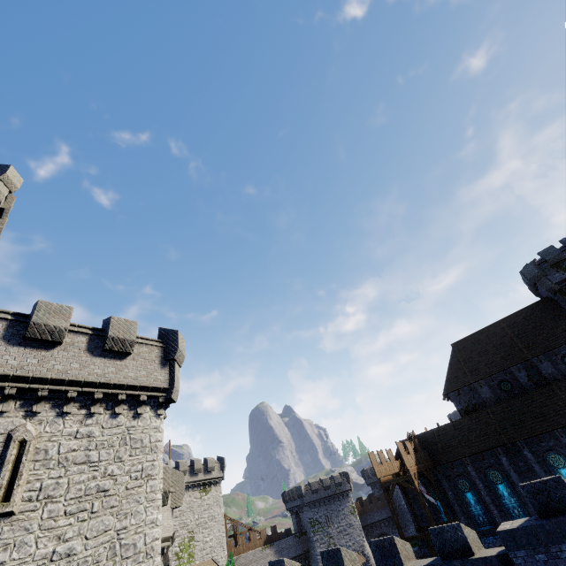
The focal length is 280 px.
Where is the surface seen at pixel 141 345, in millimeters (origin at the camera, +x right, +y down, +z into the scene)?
(-7735, 3398, 15422)

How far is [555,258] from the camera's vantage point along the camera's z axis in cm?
2955

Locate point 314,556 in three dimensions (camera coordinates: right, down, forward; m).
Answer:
(5.26, 45.88, 47.44)

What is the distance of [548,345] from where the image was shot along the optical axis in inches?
1116

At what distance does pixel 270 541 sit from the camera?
1871 inches

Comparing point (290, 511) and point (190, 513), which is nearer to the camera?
point (190, 513)

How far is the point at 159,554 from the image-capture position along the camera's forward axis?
37.2ft

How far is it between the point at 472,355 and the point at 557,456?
11548 mm

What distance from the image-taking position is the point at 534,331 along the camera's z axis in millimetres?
30406

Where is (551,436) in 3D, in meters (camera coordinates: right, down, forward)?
(23.13, 13.22, 24.39)

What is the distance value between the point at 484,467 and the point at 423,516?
26.7 ft

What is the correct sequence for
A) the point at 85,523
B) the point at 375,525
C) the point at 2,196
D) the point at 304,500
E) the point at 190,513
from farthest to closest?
the point at 375,525 → the point at 304,500 → the point at 190,513 → the point at 2,196 → the point at 85,523

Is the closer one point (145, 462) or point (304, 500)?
point (145, 462)

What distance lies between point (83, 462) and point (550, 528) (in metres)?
16.7

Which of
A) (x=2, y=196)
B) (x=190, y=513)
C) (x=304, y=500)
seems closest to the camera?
(x=2, y=196)

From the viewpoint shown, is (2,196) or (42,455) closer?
(42,455)

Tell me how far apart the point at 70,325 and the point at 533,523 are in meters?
19.9

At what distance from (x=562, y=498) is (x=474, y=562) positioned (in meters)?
3.86

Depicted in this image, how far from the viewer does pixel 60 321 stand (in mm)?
12781

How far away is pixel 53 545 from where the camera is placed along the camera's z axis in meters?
9.47

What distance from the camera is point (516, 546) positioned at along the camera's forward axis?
9.49 m

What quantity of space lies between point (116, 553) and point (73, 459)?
3.72 meters

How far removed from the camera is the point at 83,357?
42.9 ft
